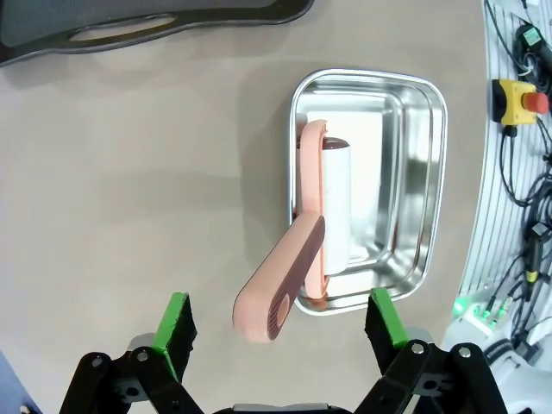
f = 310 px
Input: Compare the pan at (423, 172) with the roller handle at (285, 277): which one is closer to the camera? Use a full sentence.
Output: In the comparison between the pan at (423, 172) and the roller handle at (285, 277), the closer to the camera is the roller handle.
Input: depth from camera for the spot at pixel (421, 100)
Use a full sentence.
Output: The estimated depth of the spot at pixel (421, 100) from the camera is 22 centimeters.
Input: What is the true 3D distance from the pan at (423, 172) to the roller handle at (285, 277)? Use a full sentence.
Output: As the crow flies, the pan at (423, 172) to the roller handle at (285, 277) is 17 centimeters.
